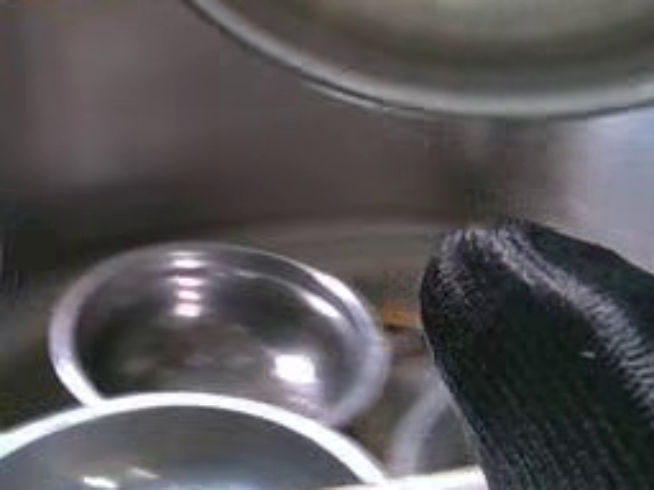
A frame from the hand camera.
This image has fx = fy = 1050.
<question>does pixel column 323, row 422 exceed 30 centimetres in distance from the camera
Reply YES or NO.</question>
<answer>YES</answer>
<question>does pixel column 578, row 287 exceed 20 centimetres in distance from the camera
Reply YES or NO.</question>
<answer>NO</answer>
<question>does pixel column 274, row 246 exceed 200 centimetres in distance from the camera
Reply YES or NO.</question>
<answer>NO</answer>
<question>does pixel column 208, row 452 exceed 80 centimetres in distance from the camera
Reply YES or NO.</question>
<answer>NO</answer>
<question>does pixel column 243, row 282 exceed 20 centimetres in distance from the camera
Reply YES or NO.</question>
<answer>YES</answer>
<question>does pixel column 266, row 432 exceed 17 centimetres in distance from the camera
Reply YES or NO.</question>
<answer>YES</answer>
